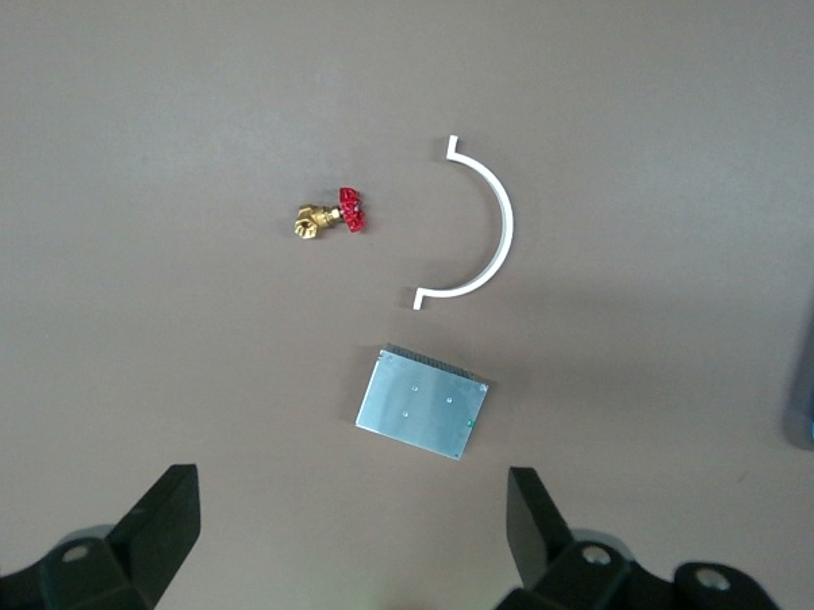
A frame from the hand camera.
**Question:** Is the gripper's aim off the grey box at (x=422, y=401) by no more than 4.4 centimeters? (Y/N)
**Answer:** N

**Question:** Along the approach vector, what's the offset from the TCP to the grey box?
**Answer:** 43.4 centimeters

